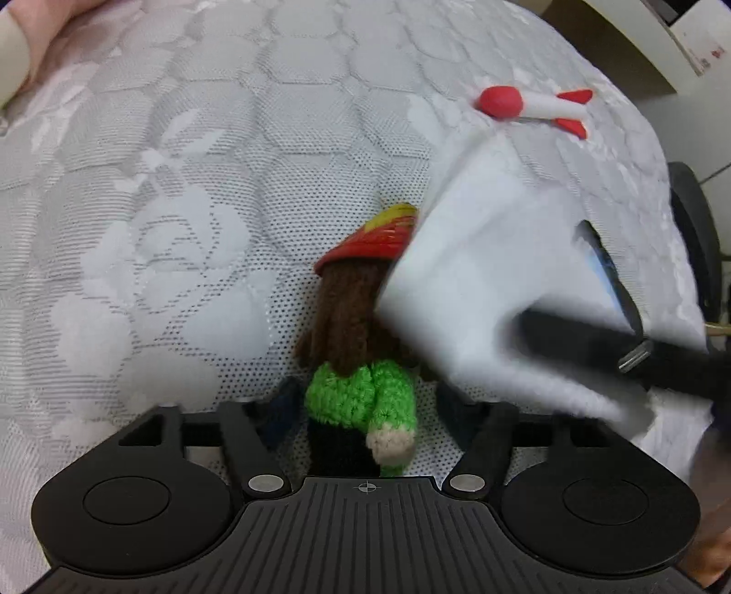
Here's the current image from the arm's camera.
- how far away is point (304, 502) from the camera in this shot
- Approx. 0.056 m
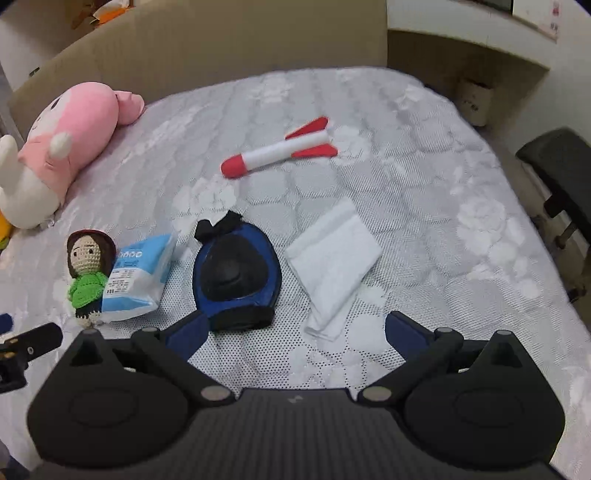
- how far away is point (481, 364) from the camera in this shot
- Approx. 0.063 m
